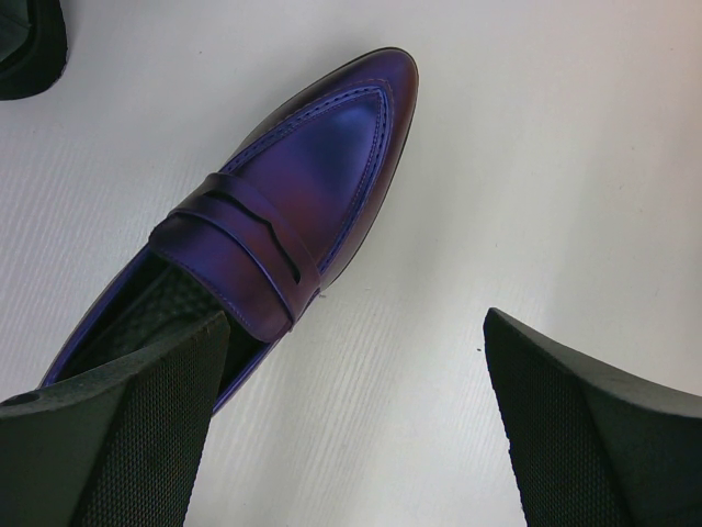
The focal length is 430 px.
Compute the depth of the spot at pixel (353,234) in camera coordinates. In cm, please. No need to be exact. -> About 26 cm.
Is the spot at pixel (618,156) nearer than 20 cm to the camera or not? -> No.
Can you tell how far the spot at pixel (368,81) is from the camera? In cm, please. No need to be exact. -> About 24 cm.
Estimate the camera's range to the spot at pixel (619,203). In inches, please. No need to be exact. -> About 14 in.
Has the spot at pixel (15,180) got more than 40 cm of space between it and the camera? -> No.
